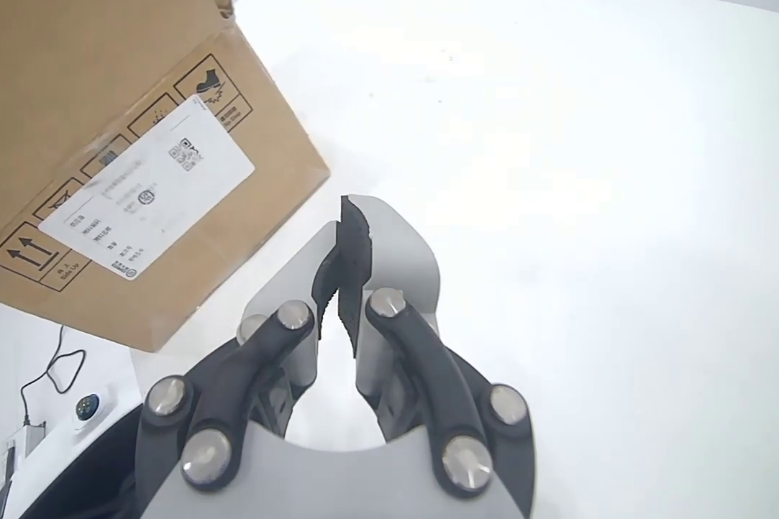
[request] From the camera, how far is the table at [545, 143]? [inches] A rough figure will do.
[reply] approx. 10in
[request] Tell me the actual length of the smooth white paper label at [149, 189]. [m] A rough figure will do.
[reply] approx. 0.13m
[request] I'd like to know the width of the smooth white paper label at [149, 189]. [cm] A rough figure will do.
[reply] approx. 8cm
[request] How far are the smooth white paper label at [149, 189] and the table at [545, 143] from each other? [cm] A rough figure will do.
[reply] approx. 30cm
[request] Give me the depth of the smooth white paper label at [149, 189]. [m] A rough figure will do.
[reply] approx. 0.25m
